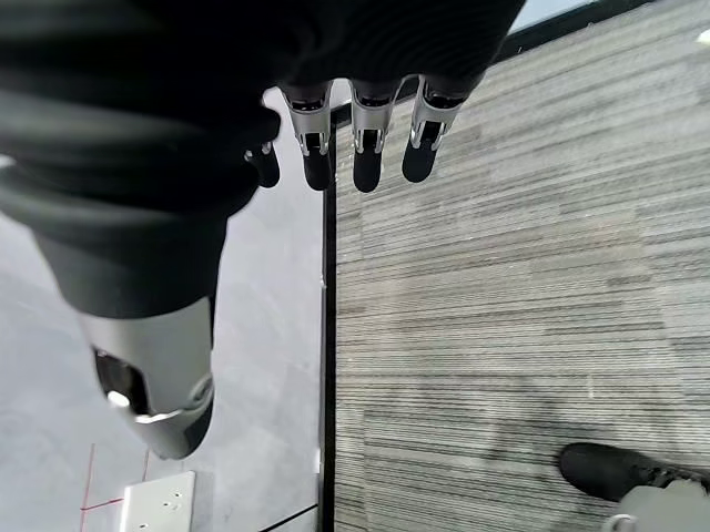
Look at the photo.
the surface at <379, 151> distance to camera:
0.166 m.
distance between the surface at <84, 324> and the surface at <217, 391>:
0.481 m.
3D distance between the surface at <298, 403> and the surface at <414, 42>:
0.638 m.
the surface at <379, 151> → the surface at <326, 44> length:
0.103 m.
